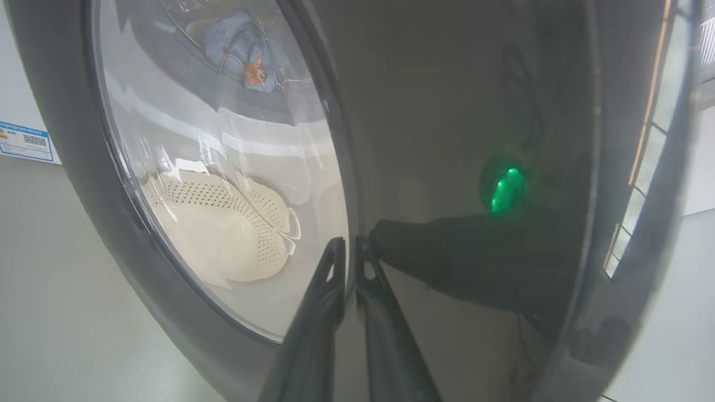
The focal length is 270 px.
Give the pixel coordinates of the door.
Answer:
(447,111)

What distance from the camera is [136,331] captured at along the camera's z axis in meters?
0.49

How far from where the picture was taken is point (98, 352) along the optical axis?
445mm

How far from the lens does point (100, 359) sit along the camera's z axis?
44.4 cm

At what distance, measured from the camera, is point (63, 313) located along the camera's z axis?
43.7 centimetres
